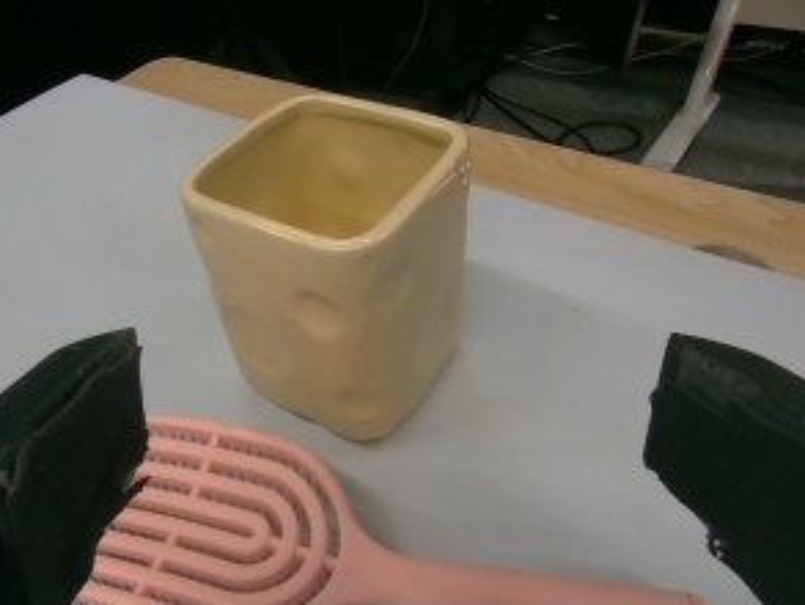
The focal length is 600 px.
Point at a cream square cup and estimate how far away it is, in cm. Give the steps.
Pixel: (325, 199)
Edges: (313, 420), (330, 98)
Apparent span = sqrt((330 - 313)^2 + (420 - 98)^2) = 322 px
Physical span: about 12.9 cm
Distance = focal length * physical span / apparent span = 600 * 12.9 / 322 = 24.0 cm
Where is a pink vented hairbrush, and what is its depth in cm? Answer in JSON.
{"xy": [240, 556], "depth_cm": 19.7}
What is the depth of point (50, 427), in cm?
6.6
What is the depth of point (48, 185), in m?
0.426
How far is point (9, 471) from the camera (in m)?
0.060
